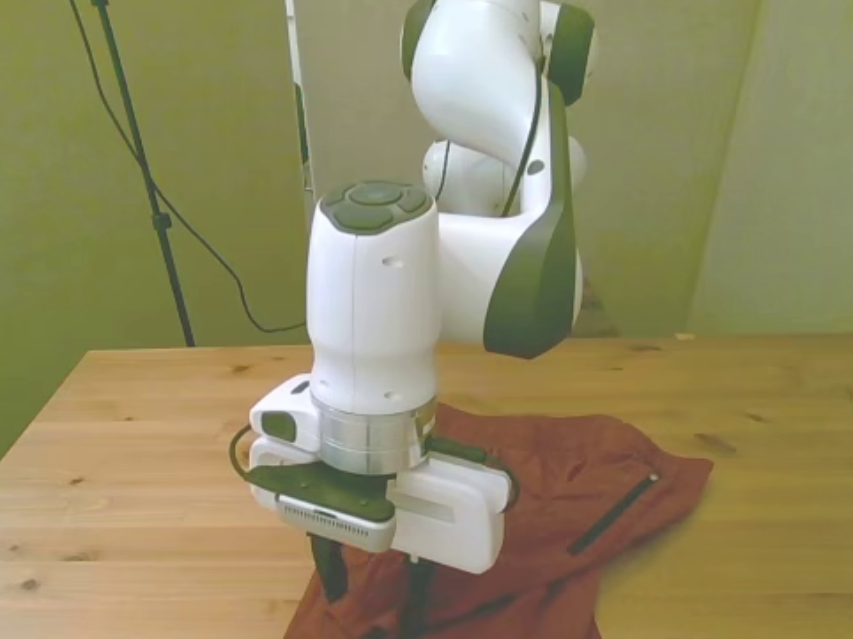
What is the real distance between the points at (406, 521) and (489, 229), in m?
0.21
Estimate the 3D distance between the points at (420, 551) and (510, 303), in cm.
18.8
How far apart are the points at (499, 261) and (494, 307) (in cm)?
3.1
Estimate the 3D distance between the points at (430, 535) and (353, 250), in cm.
21.1
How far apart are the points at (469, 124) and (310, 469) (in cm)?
32.4
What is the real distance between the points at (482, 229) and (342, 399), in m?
0.15
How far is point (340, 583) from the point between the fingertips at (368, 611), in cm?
3.3
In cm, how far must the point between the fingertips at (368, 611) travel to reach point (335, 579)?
4.0
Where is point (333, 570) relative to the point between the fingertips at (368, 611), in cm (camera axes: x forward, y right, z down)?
-1.5, -2.8, -3.8
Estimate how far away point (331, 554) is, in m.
0.56
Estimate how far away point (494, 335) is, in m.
0.49
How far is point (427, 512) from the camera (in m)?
0.49
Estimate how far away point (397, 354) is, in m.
0.43
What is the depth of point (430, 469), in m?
0.48
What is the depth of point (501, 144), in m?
0.59
